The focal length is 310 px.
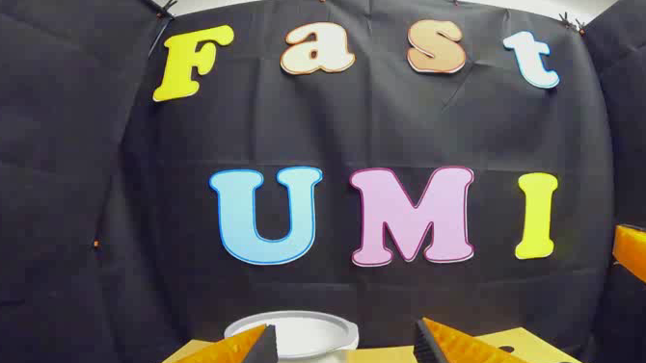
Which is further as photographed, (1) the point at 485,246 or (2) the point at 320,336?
(1) the point at 485,246

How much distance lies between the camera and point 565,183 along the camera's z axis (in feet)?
2.674

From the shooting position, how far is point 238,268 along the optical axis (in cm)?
85.7

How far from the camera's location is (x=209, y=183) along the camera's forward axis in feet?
2.902

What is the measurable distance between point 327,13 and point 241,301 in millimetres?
1124

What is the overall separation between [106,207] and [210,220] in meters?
0.344

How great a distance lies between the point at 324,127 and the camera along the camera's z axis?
88.8 cm

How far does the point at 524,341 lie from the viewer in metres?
0.654

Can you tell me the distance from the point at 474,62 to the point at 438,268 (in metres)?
0.780

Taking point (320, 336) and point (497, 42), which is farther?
point (497, 42)

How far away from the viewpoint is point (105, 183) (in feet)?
2.498

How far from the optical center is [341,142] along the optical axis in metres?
0.876

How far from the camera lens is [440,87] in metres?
0.879

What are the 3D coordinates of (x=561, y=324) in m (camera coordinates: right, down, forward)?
(0.860, 0.582, 0.748)

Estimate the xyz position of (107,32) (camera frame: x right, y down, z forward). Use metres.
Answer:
(-0.683, -0.542, 0.681)

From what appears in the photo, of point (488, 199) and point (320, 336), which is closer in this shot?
point (320, 336)

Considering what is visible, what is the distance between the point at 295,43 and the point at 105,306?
3.684 feet

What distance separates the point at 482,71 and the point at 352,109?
482 millimetres

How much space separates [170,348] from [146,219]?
50.7 centimetres

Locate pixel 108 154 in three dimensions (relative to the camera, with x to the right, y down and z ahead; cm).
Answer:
(-65.3, -10.2, 77.2)

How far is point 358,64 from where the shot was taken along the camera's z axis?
907 mm
